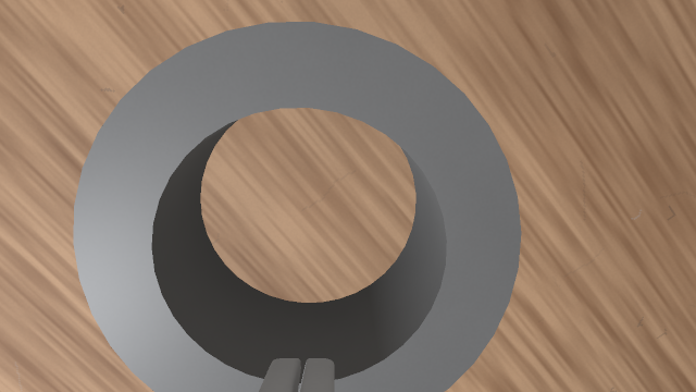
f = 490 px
**Question:** In this picture, how far from the camera is the point at (679, 204)?
**Answer:** 17.7cm.

**Question:** Tell me: the point at (690, 341) or the point at (120, 315), which is nearer the camera?
**Answer:** The point at (120, 315).

**Question:** How far does the camera sit from the point at (622, 41)?
**Answer:** 16.2cm.

**Question:** Please tell me the depth of the point at (48, 49) as seen from the camera.
**Answer:** 15.7cm.

**Question:** please estimate depth for the point at (35, 85)
**Answer:** 15.9cm.

